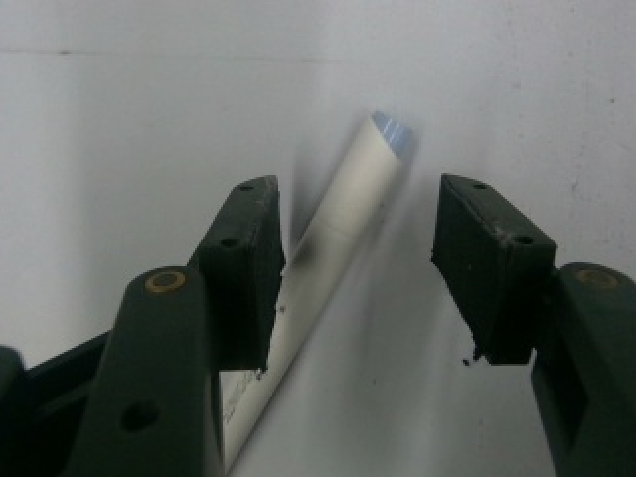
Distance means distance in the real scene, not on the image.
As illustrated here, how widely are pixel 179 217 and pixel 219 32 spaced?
4.9 centimetres

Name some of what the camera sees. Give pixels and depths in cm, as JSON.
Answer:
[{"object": "white tube", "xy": [332, 249], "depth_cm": 11.1}]

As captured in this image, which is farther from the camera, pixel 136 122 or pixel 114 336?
pixel 136 122

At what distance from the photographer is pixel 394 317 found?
120mm

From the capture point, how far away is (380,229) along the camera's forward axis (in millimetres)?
114

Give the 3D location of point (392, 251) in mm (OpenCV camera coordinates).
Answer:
(20, 3, 115)

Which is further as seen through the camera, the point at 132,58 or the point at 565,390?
the point at 132,58

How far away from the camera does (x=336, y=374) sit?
0.127 metres

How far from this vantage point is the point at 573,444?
0.205 feet

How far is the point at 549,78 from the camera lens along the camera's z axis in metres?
0.100

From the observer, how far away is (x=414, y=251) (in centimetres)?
11.5

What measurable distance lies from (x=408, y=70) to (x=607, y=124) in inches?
1.96

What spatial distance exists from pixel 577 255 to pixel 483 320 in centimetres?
4.9

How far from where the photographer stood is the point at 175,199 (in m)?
0.119

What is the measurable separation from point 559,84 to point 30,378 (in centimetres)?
12.0

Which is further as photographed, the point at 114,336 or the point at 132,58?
the point at 132,58

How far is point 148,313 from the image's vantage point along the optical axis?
0.066m

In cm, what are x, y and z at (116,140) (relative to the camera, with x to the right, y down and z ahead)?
(-5.3, -2.6, 11.7)
